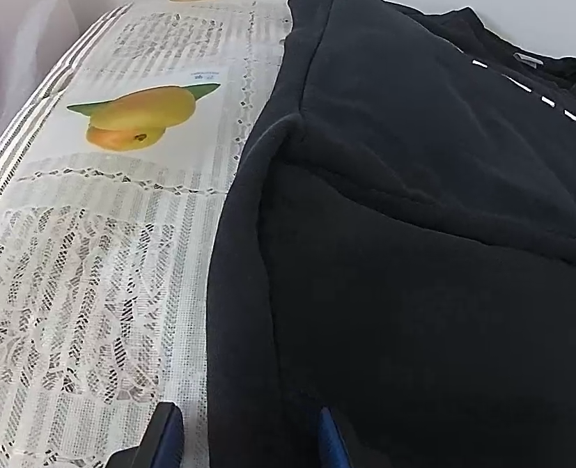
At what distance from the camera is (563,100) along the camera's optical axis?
33.8 cm

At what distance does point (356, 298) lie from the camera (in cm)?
14.2

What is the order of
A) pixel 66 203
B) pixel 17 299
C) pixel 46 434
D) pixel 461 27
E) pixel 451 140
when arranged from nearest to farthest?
pixel 46 434, pixel 17 299, pixel 66 203, pixel 451 140, pixel 461 27

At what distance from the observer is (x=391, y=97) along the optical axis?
0.723ft

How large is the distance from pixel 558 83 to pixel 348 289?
41.6cm

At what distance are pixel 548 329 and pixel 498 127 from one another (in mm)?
138

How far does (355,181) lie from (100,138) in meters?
0.125

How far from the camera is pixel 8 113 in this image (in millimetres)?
332

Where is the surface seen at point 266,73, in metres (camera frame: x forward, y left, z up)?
(0.263, 0.012, 0.104)

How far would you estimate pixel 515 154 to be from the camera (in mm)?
221

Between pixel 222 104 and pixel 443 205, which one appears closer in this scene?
pixel 443 205

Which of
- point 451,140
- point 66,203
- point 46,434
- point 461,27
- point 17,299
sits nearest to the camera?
point 46,434

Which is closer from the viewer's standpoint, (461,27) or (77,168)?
(77,168)

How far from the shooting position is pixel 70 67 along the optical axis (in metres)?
0.263

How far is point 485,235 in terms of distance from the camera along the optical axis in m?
0.174

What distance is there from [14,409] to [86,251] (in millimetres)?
68

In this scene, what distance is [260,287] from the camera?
133 millimetres

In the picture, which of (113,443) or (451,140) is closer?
(113,443)

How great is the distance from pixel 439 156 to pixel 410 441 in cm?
13.7

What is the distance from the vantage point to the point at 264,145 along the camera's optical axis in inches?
6.72

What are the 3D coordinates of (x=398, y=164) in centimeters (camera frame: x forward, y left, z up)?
(18.9, -5.0, 3.2)

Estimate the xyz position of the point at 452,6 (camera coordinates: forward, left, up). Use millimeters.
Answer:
(402, -183, 256)

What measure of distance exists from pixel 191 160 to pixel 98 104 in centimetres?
7.7
